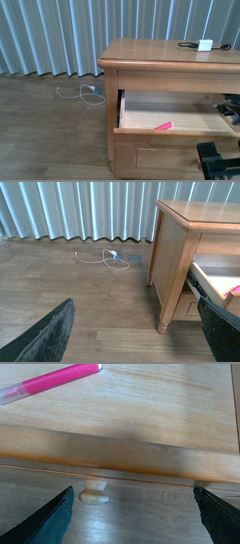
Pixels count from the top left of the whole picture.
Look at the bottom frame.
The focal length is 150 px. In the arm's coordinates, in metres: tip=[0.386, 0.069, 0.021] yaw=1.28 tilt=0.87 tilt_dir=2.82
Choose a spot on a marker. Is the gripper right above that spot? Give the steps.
Marker: pixel (56, 378)
Spot straight below the gripper: (115, 504)
Offset right in the picture ~ -0.077 m
Offset up in the picture ~ 0.118 m
Picture right, in the arm's axes = (cos(yaw), sin(yaw)) = (cos(1.28), sin(1.28)) = (0.287, 0.958)
Picture up, in the arm's axes = (-sin(yaw), cos(yaw)) = (-0.958, 0.287)
Move = offset right * picture right + offset up * picture up = -0.077 * (0.287, 0.958) + 0.118 * (-0.958, 0.287) = (-0.135, -0.040) m
Target = tip + move = (0.386, 0.069) + (-0.135, -0.040) = (0.251, 0.029) m
Distance to move = sqrt((-0.135)**2 + (-0.040)**2) = 0.141 m
Lined up (within 0.02 m)? 0.141 >= 0.02, so no
